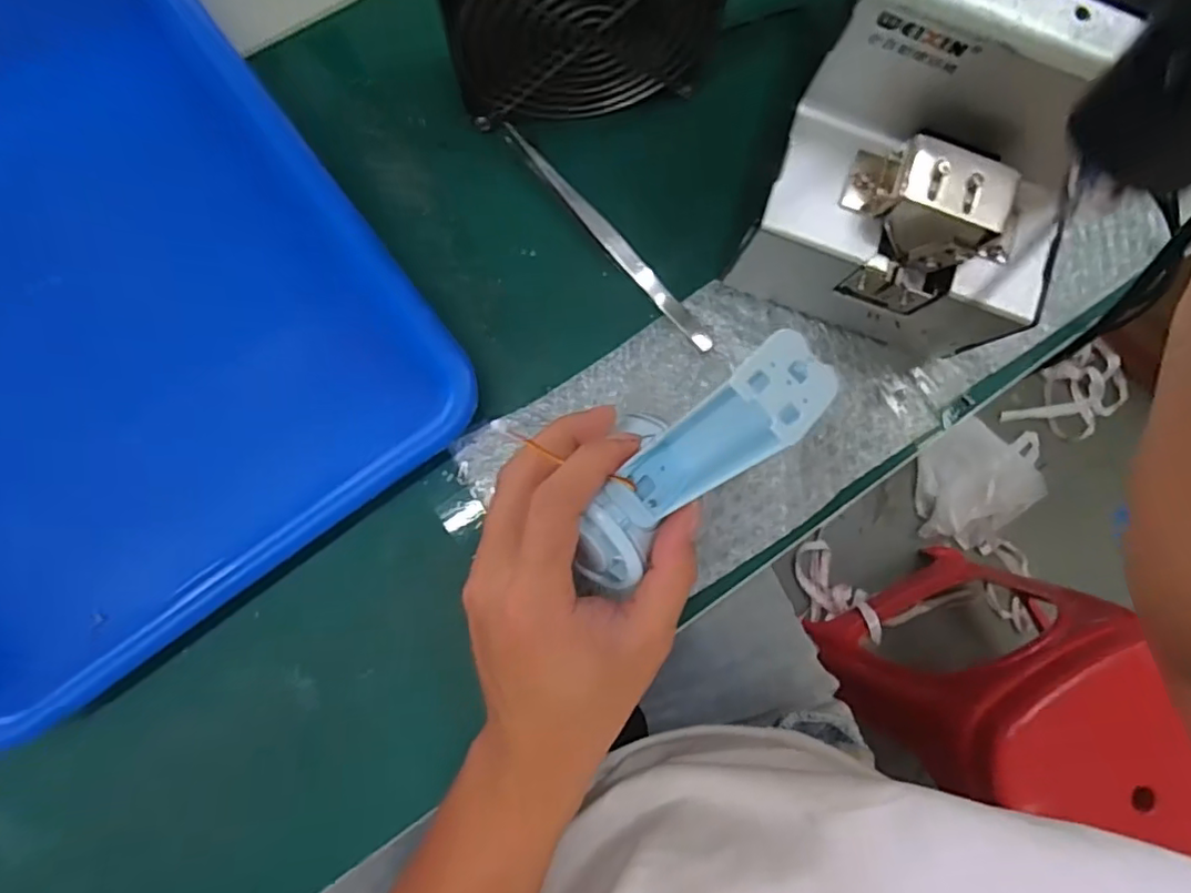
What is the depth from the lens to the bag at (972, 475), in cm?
109.5
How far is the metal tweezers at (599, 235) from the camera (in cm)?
33.5
